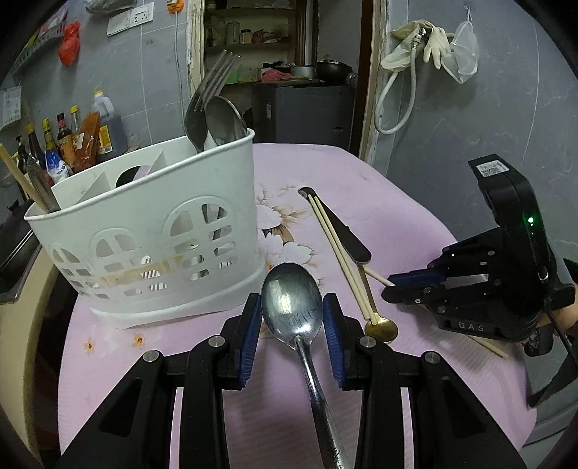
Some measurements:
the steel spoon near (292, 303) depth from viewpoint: 12.5 centimetres.
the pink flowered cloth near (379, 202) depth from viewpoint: 30.3 centimetres.
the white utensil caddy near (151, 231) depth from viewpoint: 10.4 centimetres.
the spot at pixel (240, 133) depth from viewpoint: 11.9 centimetres.
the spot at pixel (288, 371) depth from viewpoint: 13.9 centimetres.
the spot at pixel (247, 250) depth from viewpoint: 15.8 centimetres.
